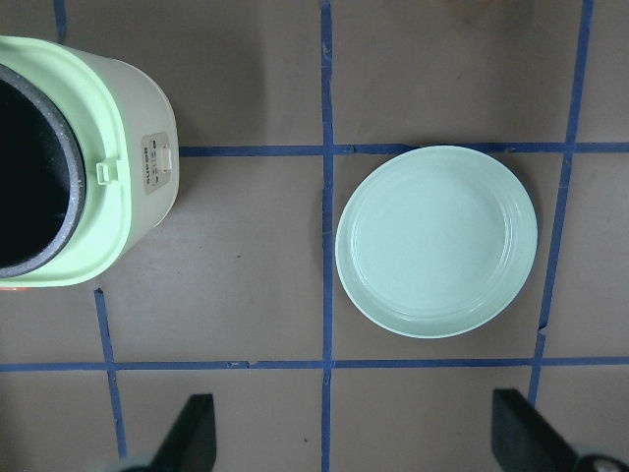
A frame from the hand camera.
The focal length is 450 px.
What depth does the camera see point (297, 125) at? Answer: 17 inches
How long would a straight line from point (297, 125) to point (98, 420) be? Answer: 16 inches
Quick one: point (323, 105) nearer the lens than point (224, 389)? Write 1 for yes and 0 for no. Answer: 1
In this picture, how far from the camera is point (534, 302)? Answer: 19 inches
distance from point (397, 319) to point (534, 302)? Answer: 6 inches
